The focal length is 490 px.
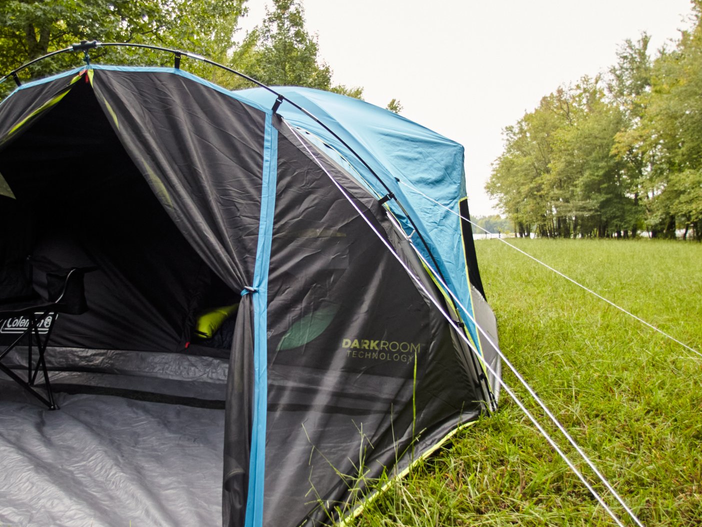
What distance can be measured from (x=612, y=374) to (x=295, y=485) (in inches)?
90.6

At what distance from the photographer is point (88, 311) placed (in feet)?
10.3

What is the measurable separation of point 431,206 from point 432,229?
0.24 metres

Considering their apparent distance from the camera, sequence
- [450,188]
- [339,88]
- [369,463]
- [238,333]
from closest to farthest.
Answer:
[238,333] → [369,463] → [450,188] → [339,88]

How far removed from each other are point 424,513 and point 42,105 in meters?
2.31

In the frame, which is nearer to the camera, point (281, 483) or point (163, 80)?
point (281, 483)

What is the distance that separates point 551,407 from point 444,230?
1.08 m

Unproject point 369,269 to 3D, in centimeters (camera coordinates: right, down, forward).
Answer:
(5, 2, 220)

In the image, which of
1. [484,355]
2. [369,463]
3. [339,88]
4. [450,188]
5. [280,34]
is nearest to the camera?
[369,463]

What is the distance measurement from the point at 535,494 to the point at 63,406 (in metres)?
2.39

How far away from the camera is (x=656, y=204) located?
2242 centimetres

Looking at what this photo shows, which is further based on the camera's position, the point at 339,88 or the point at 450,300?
the point at 339,88

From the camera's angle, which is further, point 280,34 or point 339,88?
point 339,88

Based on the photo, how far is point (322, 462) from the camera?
1806 millimetres

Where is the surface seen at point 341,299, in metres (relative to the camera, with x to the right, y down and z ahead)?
(-0.07, 0.15, 2.08)

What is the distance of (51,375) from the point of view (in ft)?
9.61

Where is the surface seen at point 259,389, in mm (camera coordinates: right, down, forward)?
(-327, 418, 1617)

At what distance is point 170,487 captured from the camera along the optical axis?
1.94m

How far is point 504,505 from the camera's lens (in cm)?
195

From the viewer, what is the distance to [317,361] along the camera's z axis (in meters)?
1.92

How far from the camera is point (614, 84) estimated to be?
28885 mm

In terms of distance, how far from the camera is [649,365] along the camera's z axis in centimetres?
341

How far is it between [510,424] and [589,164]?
91.8 ft
